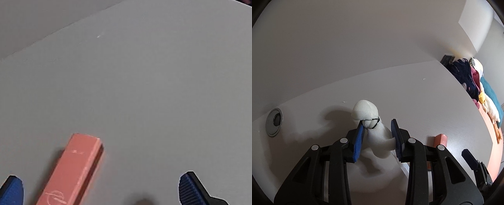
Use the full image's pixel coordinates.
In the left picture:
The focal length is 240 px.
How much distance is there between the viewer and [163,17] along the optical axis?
0.294 m

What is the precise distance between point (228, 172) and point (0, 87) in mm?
240

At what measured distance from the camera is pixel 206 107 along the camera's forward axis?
0.180 m

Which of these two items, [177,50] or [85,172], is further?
[177,50]

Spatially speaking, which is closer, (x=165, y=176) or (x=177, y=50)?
(x=165, y=176)

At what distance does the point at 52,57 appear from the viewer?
265 millimetres

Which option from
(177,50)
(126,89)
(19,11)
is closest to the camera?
(126,89)

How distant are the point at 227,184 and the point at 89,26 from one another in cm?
25.5

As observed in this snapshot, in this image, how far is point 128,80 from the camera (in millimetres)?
215

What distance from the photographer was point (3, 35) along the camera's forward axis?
26.8cm

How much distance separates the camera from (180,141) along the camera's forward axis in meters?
0.162

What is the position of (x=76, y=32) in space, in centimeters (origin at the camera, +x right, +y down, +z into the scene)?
(-6.4, -9.3, 29.8)

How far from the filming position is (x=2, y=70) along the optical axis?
26.8 cm

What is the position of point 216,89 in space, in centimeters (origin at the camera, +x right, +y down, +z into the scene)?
(7.8, -1.2, 19.2)

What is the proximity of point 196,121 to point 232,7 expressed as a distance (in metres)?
0.222

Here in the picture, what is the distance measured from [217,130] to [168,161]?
4.5 centimetres

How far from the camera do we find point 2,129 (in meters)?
0.195

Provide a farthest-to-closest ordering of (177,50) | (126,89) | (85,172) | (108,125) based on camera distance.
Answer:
1. (177,50)
2. (126,89)
3. (108,125)
4. (85,172)

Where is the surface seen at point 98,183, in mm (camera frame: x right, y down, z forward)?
(-17, 53, 147)

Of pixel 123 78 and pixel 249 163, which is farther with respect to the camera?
pixel 123 78

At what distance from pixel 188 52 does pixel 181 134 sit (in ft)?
0.336

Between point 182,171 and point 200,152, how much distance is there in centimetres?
1.9

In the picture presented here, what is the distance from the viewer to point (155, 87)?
0.203 meters
